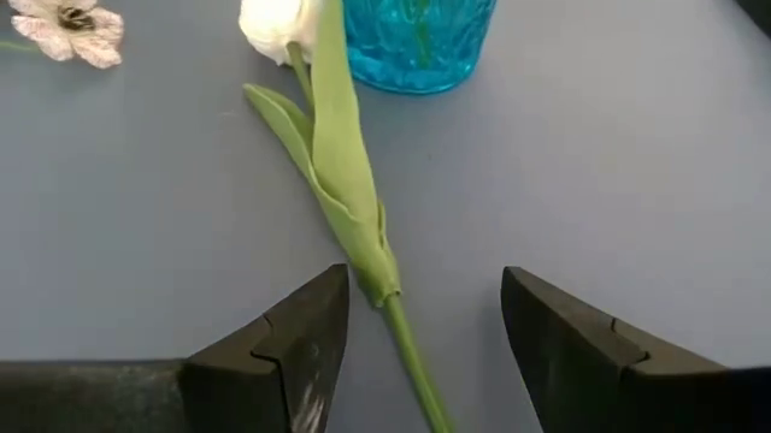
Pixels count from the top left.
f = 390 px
Input: To swap the white tulip near 340,168 and the loose white blossom near 72,29, which way should someone at the camera slide the loose white blossom near 72,29, left or right?
Output: Right.
Input: To shift a digital zoom from framing the loose white blossom near 72,29 to framing the white tulip near 340,168, which horizontal direction must the view pan in the image, left or right?
Output: Right.
